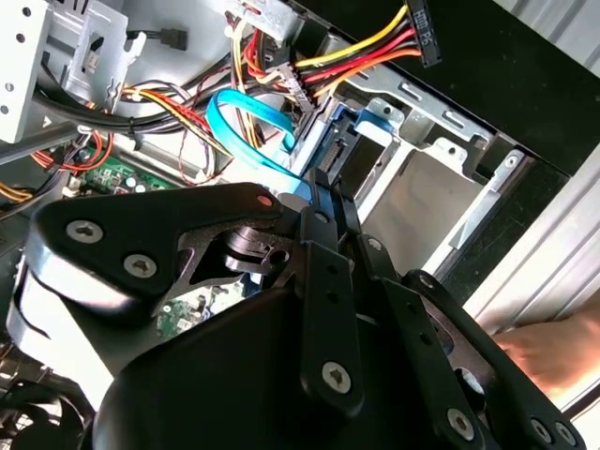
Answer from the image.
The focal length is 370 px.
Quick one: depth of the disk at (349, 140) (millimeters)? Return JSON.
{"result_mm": 172}
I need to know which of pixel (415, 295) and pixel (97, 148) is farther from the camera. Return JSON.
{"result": "pixel (97, 148)"}
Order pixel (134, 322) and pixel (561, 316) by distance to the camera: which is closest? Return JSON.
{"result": "pixel (134, 322)"}
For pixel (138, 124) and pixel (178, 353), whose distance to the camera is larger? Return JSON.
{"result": "pixel (138, 124)"}
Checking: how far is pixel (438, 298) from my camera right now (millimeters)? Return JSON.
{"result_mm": 115}
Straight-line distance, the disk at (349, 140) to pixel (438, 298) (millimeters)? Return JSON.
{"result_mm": 87}
